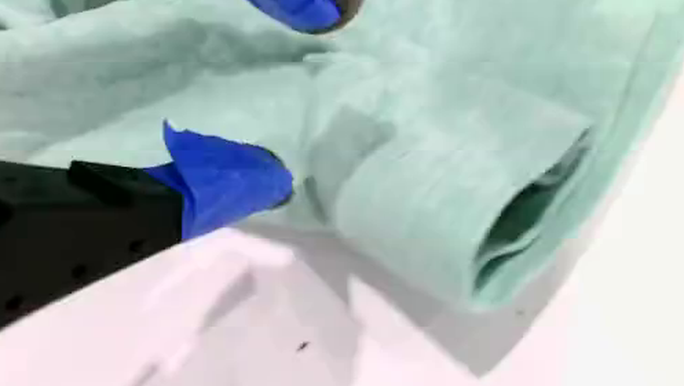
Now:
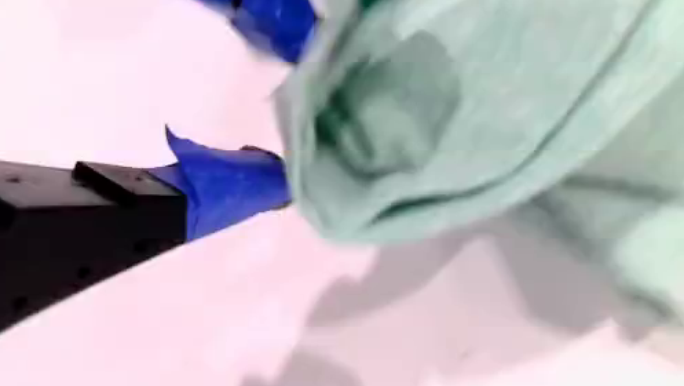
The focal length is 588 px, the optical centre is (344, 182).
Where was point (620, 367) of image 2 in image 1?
[115, 309]
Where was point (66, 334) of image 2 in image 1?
out of view
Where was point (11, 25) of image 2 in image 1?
out of view
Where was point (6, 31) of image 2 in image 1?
out of view
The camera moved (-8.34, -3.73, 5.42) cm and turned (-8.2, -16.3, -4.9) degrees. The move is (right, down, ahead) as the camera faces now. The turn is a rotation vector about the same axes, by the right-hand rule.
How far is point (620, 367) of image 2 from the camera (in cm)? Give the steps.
In image 1: (115, 309)
Lens distortion: too large to triangulate
Estimated depth ≈ 14.4 cm
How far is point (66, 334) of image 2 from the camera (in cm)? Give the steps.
In image 1: out of view, so can't triangulate
Estimated depth ≈ 25.2 cm
